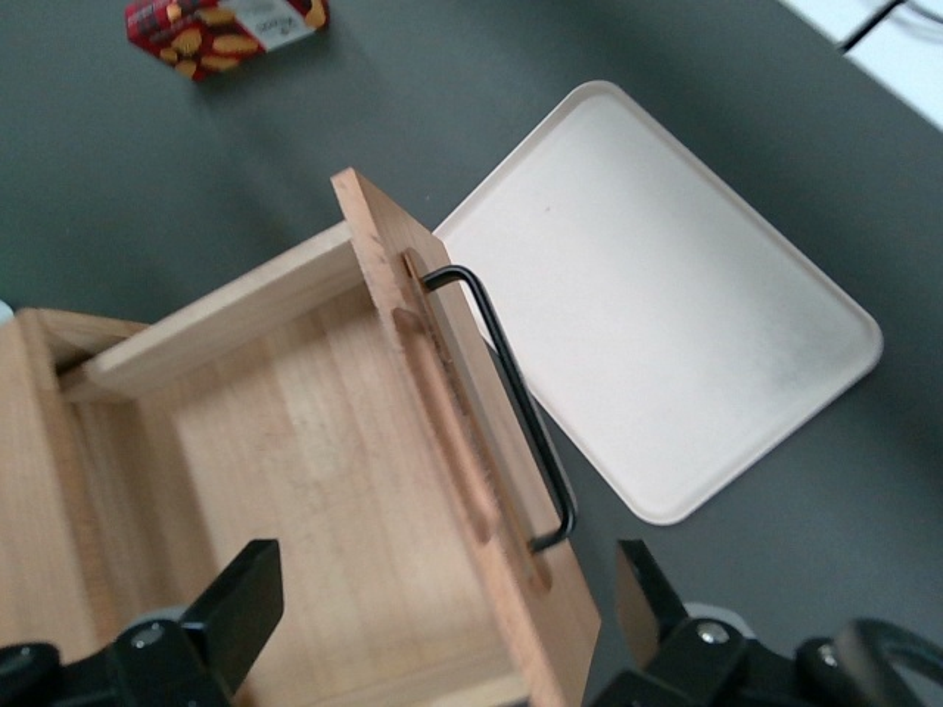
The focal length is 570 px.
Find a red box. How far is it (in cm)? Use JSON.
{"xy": [201, 37], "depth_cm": 65.3}
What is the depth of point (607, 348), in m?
0.560
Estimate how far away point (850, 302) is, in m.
0.497
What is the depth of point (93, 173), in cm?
77.6
